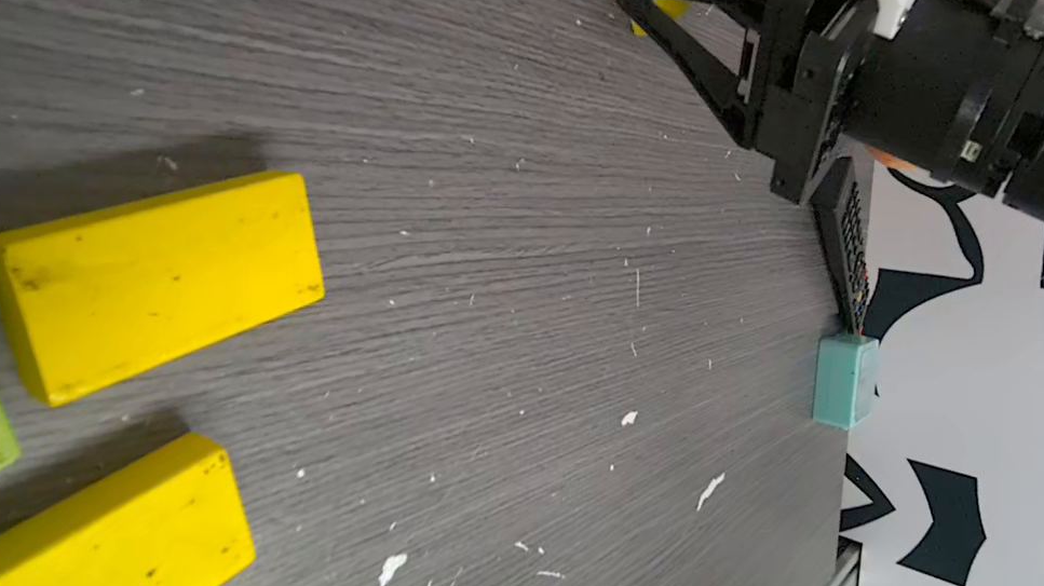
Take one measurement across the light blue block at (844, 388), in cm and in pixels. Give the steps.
Actual span ≈ 6.6 cm
Edges: (841, 427), (849, 335)
Apparent span = √((849 - 841)² + (427 - 335)²) = 92 px
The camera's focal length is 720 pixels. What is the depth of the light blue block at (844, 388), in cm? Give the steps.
Depth = focal length × actual span / apparent span = 720 × 6.6 / 92 = 51.7 cm
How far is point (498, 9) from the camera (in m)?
0.239
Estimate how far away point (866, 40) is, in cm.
23.0
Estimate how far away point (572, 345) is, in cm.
29.4
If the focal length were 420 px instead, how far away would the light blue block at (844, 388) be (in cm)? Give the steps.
Depth = focal length × actual span / apparent span = 420 × 6.6 / 92 = 30.1 cm
